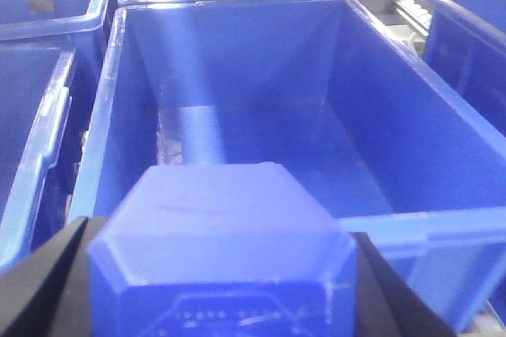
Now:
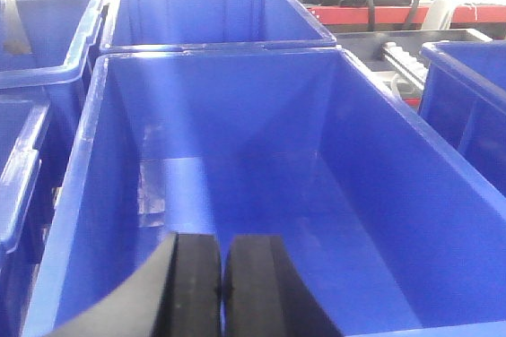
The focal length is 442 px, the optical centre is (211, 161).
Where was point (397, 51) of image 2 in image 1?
[409, 4]
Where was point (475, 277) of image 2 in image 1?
[456, 192]
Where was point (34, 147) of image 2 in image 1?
[65, 85]
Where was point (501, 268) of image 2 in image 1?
[478, 180]
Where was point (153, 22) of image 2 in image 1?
out of view
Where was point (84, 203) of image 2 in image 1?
[111, 129]
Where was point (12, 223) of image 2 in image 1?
[51, 143]
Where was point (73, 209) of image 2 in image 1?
[102, 132]
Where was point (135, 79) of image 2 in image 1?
[152, 30]
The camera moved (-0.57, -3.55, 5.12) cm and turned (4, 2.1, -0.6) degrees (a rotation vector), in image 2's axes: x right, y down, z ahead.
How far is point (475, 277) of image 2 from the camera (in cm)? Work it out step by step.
In image 1: (456, 192)
Lens distortion: small
With the camera's turn undone = (456, 192) rotated by (-4, -2.1, 0.6) degrees = (436, 225)
Parallax in y = 225 - 277 = -52 px
Pixels from centre = 225 - 161 = 64 px
Depth = (focal length * move down - pixels from centre * move ahead) / parallax = (442 * (-3.55) - 64 * 5.12) / (-52) = (-1569.1 - 327.68) / (-52) = -1896.78 / (-52) = 36.5 cm
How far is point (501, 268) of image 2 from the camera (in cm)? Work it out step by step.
In image 1: (478, 180)
Lens distortion: small
With the camera's turn undone = (478, 180) rotated by (-4, -2.1, 0.6) degrees = (457, 213)
Parallax in y = 213 - 268 = -55 px
Pixels from centre = 213 - 161 = 52 px
Depth = (focal length * move down - pixels from centre * move ahead) / parallax = (442 * (-3.55) - 52 * 5.12) / (-55) = (-1569.1 - 266.24) / (-55) = -1835.34 / (-55) = 33.4 cm
